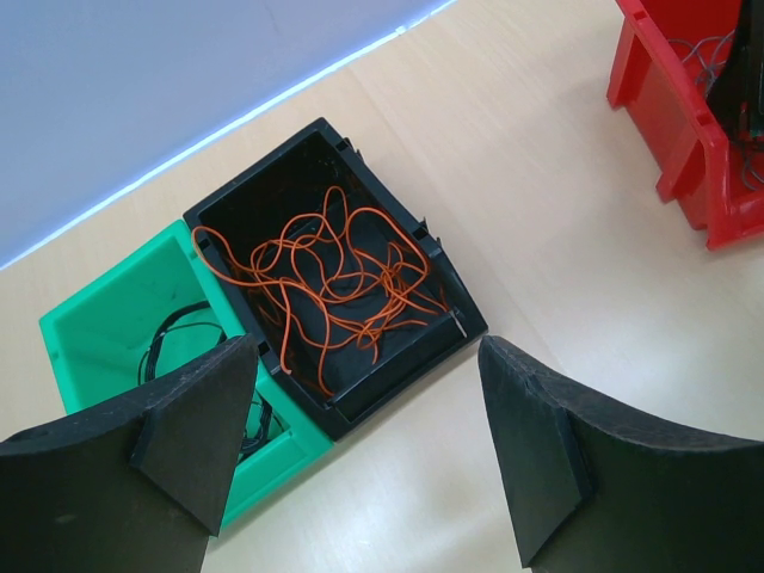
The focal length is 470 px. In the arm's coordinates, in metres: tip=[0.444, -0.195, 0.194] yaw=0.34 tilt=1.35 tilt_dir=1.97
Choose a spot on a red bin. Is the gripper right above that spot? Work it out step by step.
Red bin: pixel (731, 209)
Going straight down, the gripper lands at: (443, 432)
Offset right in the picture: about 0.178 m
Offset up in the picture: about 0.108 m
Picture right, in the arm's axes = (cos(yaw), sin(yaw)) = (cos(0.34), sin(0.34)) = (0.943, 0.333)
Picture up, in the arm's axes = (-sin(yaw), cos(yaw)) = (-0.333, 0.943)
Move = offset right * picture right + offset up * picture up = 0.178 * (0.943, 0.333) + 0.108 * (-0.333, 0.943) = (0.132, 0.161) m
Goal = tip + move = (0.444, -0.195) + (0.132, 0.161) = (0.576, -0.034) m
Distance to move = sqrt(0.132^2 + 0.161^2) = 0.208 m
Lined up (within 0.02 m)? 0.208 >= 0.02, so no
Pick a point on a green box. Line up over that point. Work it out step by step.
Green box: pixel (99, 331)
Going straight down, the gripper lands at: (443, 432)
Offset right in the picture: about -0.240 m
Offset up in the picture: about 0.073 m
Picture right, in the arm's axes = (cos(yaw), sin(yaw)) = (cos(0.34), sin(0.34)) = (0.943, 0.333)
Picture up, in the arm's axes = (-sin(yaw), cos(yaw)) = (-0.333, 0.943)
Move = offset right * picture right + offset up * picture up = -0.240 * (0.943, 0.333) + 0.073 * (-0.333, 0.943) = (-0.251, -0.011) m
Goal = tip + move = (0.444, -0.195) + (-0.251, -0.011) = (0.193, -0.206) m
Distance to move = sqrt((-0.251)^2 + (-0.011)^2) = 0.251 m
Already lined up (within 0.02 m)? 0.251 >= 0.02, so no
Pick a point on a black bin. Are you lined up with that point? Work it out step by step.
Black bin: pixel (284, 185)
Going straight down, the gripper lands at: (443, 432)
Offset right in the picture: about -0.097 m
Offset up in the picture: about 0.169 m
Picture right, in the arm's axes = (cos(yaw), sin(yaw)) = (cos(0.34), sin(0.34)) = (0.943, 0.333)
Picture up, in the arm's axes = (-sin(yaw), cos(yaw)) = (-0.333, 0.943)
Move = offset right * picture right + offset up * picture up = -0.097 * (0.943, 0.333) + 0.169 * (-0.333, 0.943) = (-0.148, 0.127) m
Goal = tip + move = (0.444, -0.195) + (-0.148, 0.127) = (0.296, -0.068) m
Distance to move = sqrt((-0.148)^2 + 0.127^2) = 0.195 m
Lined up (within 0.02 m)? 0.195 >= 0.02, so no
